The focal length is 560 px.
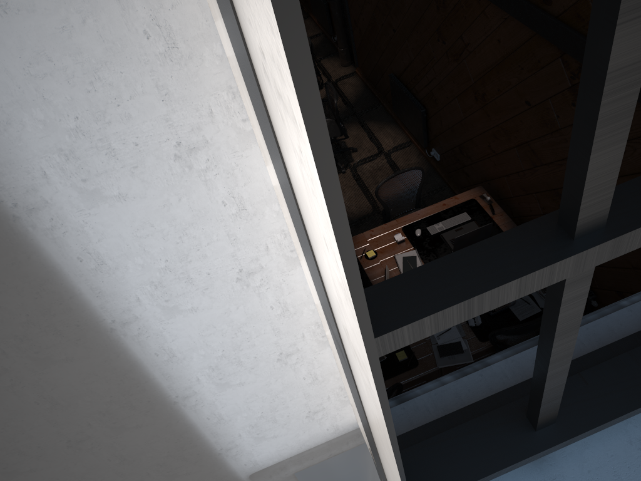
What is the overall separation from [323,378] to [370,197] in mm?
5680

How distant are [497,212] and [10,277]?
5.16 m

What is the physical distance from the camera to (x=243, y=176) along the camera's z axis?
3.47 feet

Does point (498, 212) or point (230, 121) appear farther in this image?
point (498, 212)

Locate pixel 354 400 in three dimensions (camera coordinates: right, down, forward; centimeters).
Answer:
(8, 36, 124)

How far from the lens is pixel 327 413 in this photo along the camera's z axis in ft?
5.87

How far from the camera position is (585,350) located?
191 centimetres

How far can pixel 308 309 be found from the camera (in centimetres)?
140

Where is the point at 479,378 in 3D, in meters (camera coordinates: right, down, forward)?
(0.55, 0.48, 1.92)

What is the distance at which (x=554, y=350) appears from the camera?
3.99ft

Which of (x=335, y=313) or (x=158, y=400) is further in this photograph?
(x=158, y=400)

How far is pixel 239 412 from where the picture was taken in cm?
161

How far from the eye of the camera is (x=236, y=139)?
100cm

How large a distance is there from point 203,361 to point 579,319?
880mm

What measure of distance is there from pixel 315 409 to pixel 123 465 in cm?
58

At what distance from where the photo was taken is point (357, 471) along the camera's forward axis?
2.18 metres

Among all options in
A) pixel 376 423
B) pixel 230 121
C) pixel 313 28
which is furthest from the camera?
pixel 313 28

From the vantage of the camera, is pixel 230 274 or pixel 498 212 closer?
pixel 230 274

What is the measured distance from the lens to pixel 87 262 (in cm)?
107

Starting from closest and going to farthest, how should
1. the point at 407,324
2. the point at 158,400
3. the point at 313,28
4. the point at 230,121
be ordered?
the point at 407,324, the point at 230,121, the point at 158,400, the point at 313,28

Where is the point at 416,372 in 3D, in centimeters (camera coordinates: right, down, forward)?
(80, 110, 462)

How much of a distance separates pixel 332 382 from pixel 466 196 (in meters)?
4.52

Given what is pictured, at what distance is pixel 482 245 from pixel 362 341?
54 centimetres
